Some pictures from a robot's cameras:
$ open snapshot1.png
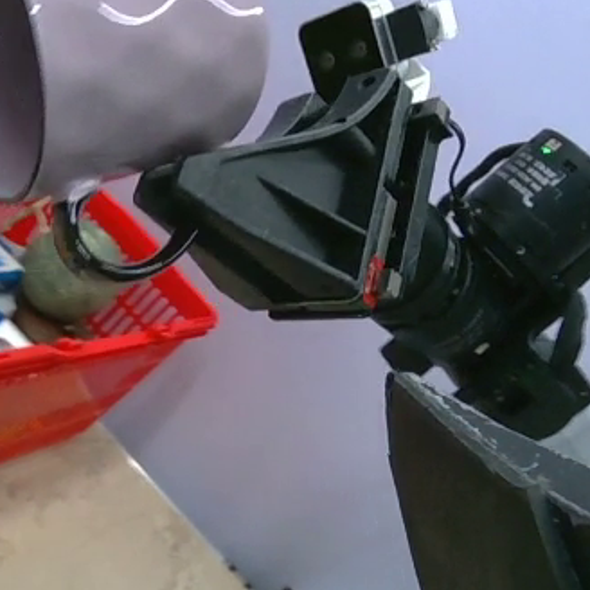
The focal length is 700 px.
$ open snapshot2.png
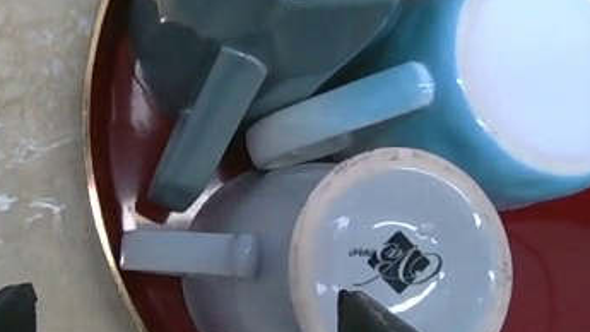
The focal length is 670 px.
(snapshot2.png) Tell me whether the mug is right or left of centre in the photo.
right
